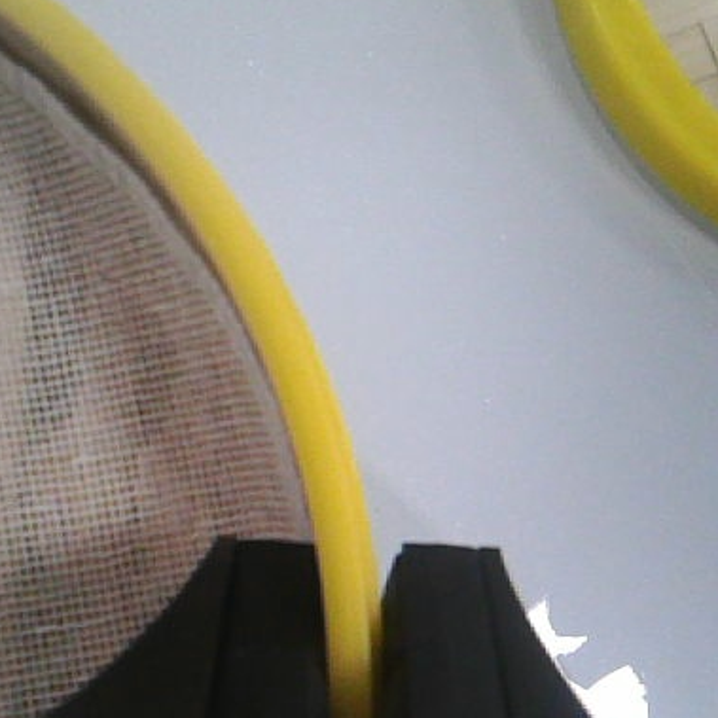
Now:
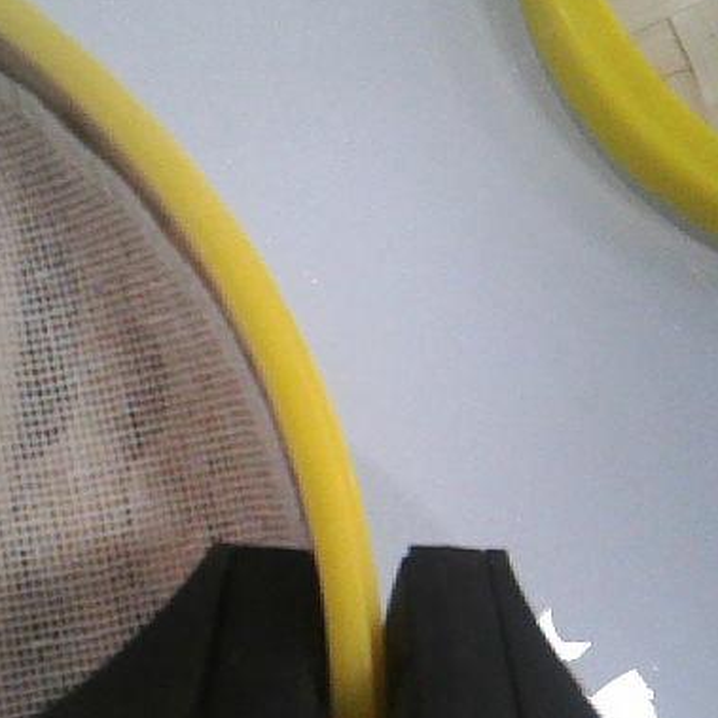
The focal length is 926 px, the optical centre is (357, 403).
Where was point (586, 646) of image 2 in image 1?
[582, 641]
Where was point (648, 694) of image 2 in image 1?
[641, 690]
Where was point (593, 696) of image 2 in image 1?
[586, 691]
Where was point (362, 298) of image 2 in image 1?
[384, 286]
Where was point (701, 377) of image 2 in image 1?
[713, 379]
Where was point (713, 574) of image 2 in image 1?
[714, 573]
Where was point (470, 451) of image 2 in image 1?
[483, 442]
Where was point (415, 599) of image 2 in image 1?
on the gripper
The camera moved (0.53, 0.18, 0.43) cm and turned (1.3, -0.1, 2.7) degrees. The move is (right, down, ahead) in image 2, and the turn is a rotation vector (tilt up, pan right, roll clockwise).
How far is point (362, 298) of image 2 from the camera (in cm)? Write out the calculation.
Same point in image 1: (384, 286)
Lens distortion: small
With the camera's turn undone = (384, 286) rotated by (-1.3, 0.1, -2.7) degrees = (381, 306)
Parallax in x = 381 - 362 = 19 px
Pixels from centre = 381 - 357 = 24 px
Depth = (focal length × move right - pixels from centre × move ahead) / parallax = (926 × 0.53 - 24 × 0.43) / 19 = (490.78 - 10.32) / 19 = 480.46 / 19 = 25.3 cm
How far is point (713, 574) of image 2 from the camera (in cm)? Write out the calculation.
Same point in image 1: (714, 573)
Lens distortion: small
With the camera's turn undone = (714, 573) rotated by (-1.3, 0.1, -2.7) degrees = (726, 578)
Parallax in x = 726 - 713 = 13 px
Pixels from centre = 726 - 357 = 369 px
Depth = (focal length × move right - pixels from centre × move ahead) / parallax = (926 × 0.53 - 369 × 0.43) / 13 = (490.78 - 158.67) / 13 = 332.11 / 13 = 25.5 cm
